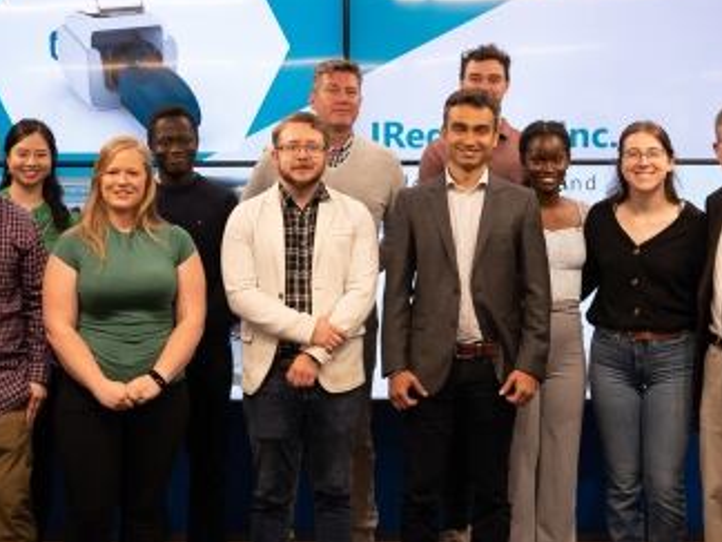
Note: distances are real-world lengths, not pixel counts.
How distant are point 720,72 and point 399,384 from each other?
2214 millimetres

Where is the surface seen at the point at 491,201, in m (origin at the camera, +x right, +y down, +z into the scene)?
(0.41, -0.22, 3.76)

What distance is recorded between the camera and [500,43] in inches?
196

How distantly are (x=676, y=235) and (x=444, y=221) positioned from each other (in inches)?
29.8

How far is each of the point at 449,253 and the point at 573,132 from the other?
150 centimetres

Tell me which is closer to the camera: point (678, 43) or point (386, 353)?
point (386, 353)

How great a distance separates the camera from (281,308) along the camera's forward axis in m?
3.65

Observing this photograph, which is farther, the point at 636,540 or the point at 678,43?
the point at 678,43

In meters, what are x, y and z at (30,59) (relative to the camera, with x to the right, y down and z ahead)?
(-1.39, -0.89, 4.94)

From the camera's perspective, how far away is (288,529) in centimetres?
388

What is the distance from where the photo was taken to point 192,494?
420 centimetres

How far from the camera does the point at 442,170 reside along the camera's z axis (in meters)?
4.28

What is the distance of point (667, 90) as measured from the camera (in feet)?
16.4

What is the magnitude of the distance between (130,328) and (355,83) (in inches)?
48.5

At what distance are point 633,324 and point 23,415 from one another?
77.1 inches

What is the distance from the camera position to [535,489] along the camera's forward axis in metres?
4.06

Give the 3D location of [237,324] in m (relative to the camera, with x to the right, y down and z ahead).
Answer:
(-0.46, 0.20, 4.42)

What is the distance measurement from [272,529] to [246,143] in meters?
1.78

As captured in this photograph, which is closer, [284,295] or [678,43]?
[284,295]

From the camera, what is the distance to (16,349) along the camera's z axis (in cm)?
367

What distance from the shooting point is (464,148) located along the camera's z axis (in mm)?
3752
